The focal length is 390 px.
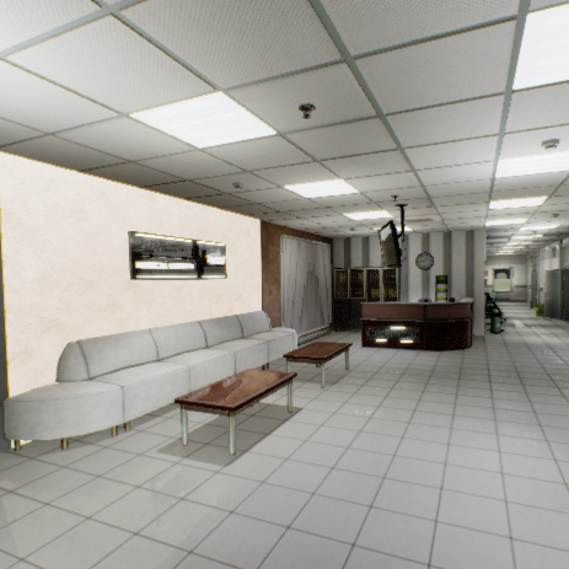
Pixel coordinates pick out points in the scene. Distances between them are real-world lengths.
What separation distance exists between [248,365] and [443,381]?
138 inches

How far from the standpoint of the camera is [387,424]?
15.9ft

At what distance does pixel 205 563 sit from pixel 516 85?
406 cm

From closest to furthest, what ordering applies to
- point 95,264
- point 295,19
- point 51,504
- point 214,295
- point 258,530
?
point 295,19 → point 258,530 → point 51,504 → point 95,264 → point 214,295

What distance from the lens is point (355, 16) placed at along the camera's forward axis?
220 cm

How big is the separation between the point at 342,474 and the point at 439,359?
5.80 metres

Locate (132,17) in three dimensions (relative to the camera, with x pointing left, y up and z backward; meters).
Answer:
(0.83, 1.45, -2.23)

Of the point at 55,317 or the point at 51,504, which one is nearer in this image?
the point at 51,504

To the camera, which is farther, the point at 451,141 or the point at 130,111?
the point at 451,141

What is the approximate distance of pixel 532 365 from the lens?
7.83 meters

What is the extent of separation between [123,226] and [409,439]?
489 centimetres

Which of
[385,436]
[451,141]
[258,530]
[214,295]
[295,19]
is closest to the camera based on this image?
[295,19]

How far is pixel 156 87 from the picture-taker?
3017mm

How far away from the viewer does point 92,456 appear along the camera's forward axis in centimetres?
421

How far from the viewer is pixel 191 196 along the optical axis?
6802 millimetres

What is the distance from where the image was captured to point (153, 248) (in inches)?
252

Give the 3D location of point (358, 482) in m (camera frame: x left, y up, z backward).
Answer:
(-0.67, -1.80, -3.49)

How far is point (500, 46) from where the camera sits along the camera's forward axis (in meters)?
2.47

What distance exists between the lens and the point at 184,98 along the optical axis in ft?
10.6

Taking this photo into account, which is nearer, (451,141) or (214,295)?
(451,141)

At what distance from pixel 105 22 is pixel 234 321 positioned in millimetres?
6323

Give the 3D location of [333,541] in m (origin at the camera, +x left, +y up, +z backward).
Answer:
(-0.35, -1.81, -2.70)

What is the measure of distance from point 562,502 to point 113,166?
580cm
